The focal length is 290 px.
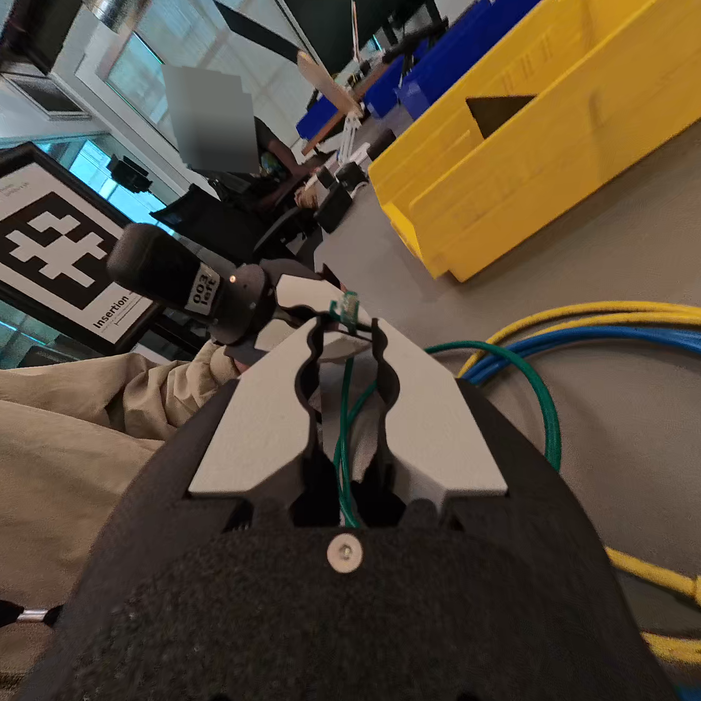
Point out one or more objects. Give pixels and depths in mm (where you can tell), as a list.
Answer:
- green cord [546,409]
- framed marker board [57,246]: 489 mm
- seated person [273,163]: 1970 mm
- green plug [348,303]: 140 mm

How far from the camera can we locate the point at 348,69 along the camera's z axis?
3335mm

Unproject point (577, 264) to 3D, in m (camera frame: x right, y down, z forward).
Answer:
(0.172, -0.065, 0.223)

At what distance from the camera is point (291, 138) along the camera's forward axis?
4.29 meters

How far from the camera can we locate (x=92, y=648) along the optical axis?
40 mm

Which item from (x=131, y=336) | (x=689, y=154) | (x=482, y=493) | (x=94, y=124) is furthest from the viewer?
(x=94, y=124)

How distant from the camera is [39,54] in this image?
3238mm

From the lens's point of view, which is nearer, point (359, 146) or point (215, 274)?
point (215, 274)

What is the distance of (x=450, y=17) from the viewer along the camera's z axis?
360.2 cm

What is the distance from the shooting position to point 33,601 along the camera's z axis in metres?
0.22

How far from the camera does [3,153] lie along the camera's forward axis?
1.523 feet

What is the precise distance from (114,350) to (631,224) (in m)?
0.69

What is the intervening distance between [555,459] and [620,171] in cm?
26.2

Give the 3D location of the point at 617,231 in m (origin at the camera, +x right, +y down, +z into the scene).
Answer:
(0.198, -0.088, 0.218)

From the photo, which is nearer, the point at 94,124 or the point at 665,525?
the point at 665,525

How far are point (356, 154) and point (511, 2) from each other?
2.057ft

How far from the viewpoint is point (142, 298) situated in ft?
1.83

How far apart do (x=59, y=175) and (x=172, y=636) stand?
0.75 meters
